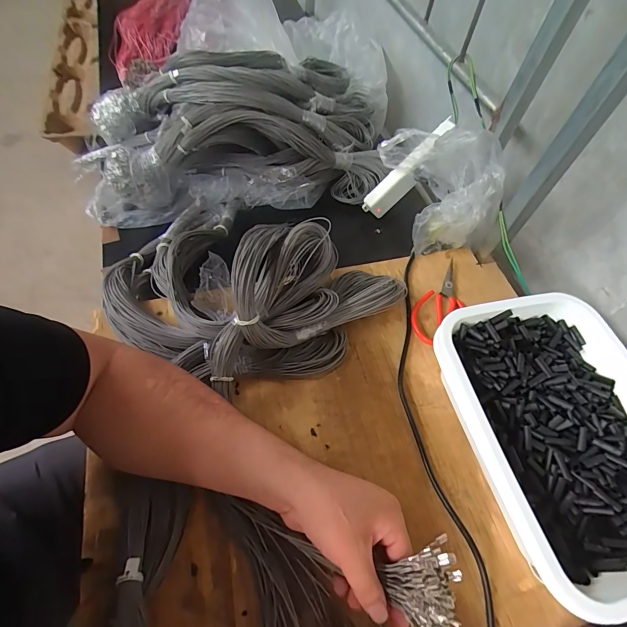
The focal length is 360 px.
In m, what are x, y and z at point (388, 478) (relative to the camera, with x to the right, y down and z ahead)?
(0.084, 0.183, 0.406)

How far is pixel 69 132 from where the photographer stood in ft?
5.203

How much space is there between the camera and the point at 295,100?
651 millimetres

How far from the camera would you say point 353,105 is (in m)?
0.736

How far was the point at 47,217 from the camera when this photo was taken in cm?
156.2

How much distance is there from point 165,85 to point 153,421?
1.940ft

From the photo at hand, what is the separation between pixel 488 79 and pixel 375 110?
9.11 inches

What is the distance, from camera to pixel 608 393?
42.1cm

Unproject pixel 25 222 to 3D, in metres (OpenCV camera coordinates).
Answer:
(-1.236, -0.390, 1.565)

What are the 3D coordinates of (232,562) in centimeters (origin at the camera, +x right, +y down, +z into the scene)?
(-7.9, 24.2, 35.4)

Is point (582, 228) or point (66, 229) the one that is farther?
point (66, 229)

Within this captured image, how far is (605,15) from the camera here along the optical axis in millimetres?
447

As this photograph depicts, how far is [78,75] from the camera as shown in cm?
179.3

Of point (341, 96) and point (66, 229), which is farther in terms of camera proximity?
point (66, 229)

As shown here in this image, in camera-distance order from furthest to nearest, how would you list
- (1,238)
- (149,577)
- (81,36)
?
(81,36)
(1,238)
(149,577)

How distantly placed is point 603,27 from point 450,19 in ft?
0.929

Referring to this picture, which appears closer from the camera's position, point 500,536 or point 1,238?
point 500,536

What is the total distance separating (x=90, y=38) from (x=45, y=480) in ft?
8.176

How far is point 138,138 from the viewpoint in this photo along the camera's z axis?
26.87 inches

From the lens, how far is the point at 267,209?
695 millimetres

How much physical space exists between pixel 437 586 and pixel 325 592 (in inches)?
4.76

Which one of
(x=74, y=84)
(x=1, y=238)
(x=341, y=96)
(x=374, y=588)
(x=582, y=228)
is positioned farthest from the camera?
(x=74, y=84)

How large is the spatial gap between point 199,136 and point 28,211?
145.6 cm
